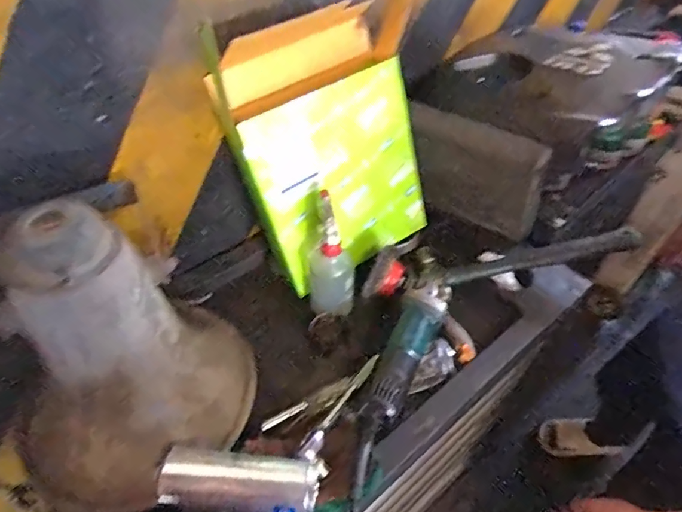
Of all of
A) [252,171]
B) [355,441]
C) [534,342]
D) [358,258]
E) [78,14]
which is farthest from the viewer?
[358,258]

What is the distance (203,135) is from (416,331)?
0.421 m

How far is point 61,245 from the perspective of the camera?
0.404 meters

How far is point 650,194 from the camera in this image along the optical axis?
148.3 cm

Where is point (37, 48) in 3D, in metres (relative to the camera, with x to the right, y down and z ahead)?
(-0.313, -0.215, 0.468)

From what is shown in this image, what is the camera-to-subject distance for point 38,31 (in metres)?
0.458

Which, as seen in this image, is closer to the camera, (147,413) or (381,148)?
(147,413)

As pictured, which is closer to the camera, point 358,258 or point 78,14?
point 78,14

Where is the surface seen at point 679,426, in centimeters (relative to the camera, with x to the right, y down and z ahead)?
(49.7, 25.0, 68.9)

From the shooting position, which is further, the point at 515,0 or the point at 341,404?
the point at 515,0

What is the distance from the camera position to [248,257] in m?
0.834

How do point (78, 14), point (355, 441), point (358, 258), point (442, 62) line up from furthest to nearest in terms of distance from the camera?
point (442, 62)
point (358, 258)
point (355, 441)
point (78, 14)

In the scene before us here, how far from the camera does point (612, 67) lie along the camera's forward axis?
0.846 m

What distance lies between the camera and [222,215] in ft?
2.557

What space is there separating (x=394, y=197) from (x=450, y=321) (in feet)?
0.736

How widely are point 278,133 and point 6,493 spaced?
2.558 feet

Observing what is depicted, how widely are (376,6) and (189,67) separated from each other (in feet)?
1.146

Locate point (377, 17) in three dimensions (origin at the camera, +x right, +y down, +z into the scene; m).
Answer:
(0.060, -0.397, 0.765)

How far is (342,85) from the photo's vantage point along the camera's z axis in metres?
0.636

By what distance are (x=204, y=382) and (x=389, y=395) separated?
238mm

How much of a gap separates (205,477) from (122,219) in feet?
1.229

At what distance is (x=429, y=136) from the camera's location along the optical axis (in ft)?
2.470

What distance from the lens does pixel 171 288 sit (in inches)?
30.53
